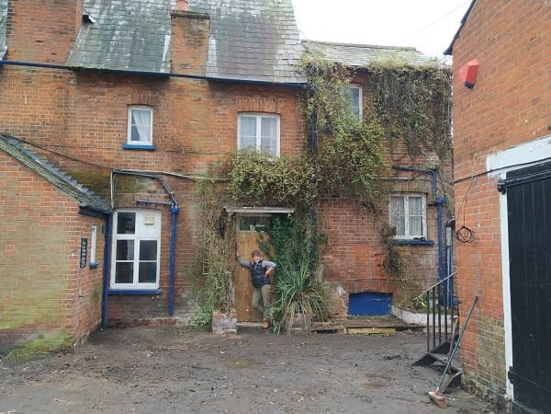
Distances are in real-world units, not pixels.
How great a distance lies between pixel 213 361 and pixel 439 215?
6823 millimetres

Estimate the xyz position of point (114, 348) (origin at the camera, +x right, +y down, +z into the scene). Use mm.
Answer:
(-2946, 2576, 8578)

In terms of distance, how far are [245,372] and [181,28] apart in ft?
26.7

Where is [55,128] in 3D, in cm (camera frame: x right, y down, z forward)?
(-494, -176, 1053)

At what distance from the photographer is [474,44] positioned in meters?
6.21

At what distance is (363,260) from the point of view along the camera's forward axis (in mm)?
11320

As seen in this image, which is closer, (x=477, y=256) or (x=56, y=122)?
(x=477, y=256)

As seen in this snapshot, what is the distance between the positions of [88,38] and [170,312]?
22.3ft

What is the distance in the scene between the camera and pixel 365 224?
448 inches

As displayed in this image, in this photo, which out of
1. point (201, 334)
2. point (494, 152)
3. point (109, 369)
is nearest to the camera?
point (494, 152)

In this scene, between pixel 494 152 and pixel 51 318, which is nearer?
pixel 494 152

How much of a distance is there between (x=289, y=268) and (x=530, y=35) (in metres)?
6.96

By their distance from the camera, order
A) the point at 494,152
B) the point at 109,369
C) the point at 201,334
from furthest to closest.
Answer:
the point at 201,334 → the point at 109,369 → the point at 494,152

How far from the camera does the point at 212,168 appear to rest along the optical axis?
35.9 feet

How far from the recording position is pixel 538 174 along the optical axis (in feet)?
15.8

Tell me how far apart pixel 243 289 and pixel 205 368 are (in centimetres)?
372

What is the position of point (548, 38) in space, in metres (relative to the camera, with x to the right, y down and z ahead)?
(2.83, -1.74, 4.86)

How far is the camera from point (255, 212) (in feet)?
35.2

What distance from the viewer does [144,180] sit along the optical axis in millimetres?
10750

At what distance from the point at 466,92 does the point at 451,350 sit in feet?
11.7

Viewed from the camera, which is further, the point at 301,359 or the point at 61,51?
the point at 61,51

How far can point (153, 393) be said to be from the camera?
6.15 m

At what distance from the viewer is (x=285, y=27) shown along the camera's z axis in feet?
40.9
